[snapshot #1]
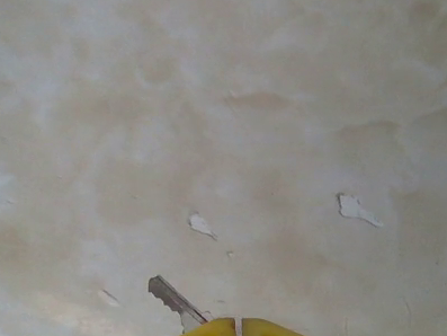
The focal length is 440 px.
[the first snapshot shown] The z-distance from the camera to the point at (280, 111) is 150 mm.
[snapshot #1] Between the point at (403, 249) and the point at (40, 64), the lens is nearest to the point at (403, 249).
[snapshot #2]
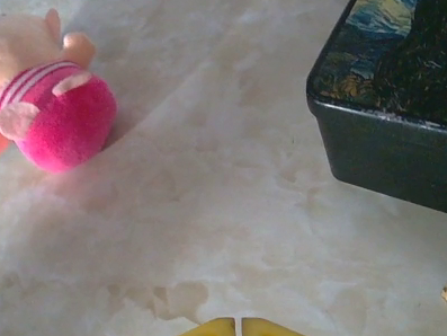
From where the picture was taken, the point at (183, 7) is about 451 mm away.
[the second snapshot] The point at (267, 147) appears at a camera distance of 325 mm.
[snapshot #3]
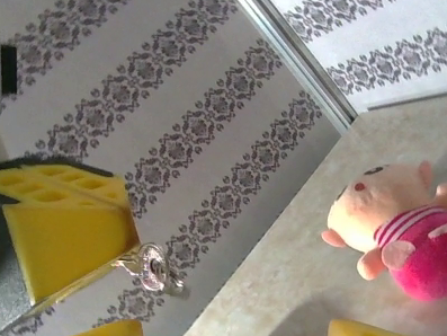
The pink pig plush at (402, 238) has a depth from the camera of 414 mm.
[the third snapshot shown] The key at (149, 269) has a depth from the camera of 155 mm.
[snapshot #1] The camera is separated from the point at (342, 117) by 146 mm.
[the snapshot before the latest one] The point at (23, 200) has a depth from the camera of 384 mm.
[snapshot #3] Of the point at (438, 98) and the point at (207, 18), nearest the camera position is the point at (438, 98).
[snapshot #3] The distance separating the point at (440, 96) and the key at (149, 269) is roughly 683 mm.
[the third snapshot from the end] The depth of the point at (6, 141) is 168 mm.
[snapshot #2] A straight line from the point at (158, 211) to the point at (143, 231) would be 18 mm long.
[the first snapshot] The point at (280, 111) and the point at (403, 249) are 61 mm apart.
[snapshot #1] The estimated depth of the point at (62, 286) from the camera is 165 mm.
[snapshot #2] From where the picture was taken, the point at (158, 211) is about 329 mm away.
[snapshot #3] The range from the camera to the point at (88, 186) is 176 mm.
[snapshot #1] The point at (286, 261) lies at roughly 150 mm from the camera.
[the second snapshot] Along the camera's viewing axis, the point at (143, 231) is 323 mm out.
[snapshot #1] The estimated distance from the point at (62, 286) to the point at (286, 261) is 83 mm.
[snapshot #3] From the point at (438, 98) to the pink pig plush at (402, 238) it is 374 mm.
